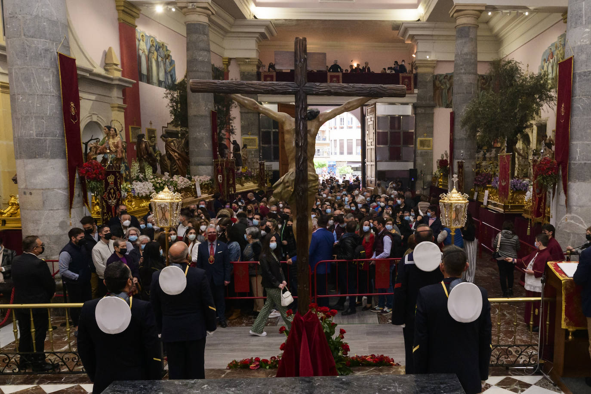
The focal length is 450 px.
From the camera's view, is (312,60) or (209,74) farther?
(209,74)

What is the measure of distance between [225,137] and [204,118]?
19.1 ft

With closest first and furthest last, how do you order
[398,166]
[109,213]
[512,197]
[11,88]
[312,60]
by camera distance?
[312,60] < [11,88] < [109,213] < [512,197] < [398,166]

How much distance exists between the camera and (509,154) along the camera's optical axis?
1166 cm

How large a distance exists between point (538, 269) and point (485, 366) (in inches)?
154

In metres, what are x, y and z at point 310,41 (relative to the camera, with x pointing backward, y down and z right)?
(-27.28, -9.40, 0.89)

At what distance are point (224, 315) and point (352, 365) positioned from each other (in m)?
2.77

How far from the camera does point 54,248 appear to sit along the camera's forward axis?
25.8 feet

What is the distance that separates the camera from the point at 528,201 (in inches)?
439

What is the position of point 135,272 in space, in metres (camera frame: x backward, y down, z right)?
(-6.44, 1.07, -2.27)

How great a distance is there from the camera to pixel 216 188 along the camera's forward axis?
16000 mm

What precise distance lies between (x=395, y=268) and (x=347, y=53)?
23.0 m

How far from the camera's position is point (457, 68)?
611 inches

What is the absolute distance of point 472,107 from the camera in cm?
1482

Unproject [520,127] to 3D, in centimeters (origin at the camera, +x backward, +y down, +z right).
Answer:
(-1487, -227, 740)

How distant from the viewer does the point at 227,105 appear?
18.8 metres

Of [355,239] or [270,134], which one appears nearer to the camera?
[355,239]

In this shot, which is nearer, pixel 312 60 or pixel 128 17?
pixel 312 60

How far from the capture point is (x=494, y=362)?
17.9 feet

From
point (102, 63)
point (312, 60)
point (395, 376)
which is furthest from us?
point (102, 63)

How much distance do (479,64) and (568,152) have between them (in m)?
17.6

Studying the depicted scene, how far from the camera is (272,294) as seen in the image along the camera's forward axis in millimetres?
6480

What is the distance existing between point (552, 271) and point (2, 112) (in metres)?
11.5
